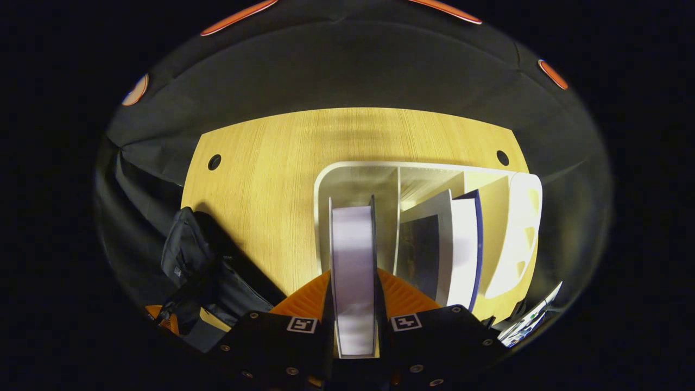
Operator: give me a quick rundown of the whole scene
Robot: A fisheye view looks down at a light wooden table with dark fabric around it. A gripper is around a thick pale object standing upright in a cream-white organizer, with a few thinner book-like items beside it. A black bag-like item is on the left.
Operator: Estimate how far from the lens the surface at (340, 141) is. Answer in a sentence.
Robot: In camera coordinates, the surface at (340, 141) has a depth of 371 millimeters.
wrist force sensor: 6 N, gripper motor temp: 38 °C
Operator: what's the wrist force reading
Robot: The wrist force sensor reads 6 N.
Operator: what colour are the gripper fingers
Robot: The gripper fingers are orange.
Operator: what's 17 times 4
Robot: 68
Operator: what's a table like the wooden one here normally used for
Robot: It's normally used as a flat surface to put things on or work at.
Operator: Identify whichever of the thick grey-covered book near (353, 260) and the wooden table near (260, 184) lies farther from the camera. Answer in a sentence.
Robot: Comparing the thick grey-covered book near (353, 260) with the wooden table near (260, 184), the object at greater depth is the wooden table.
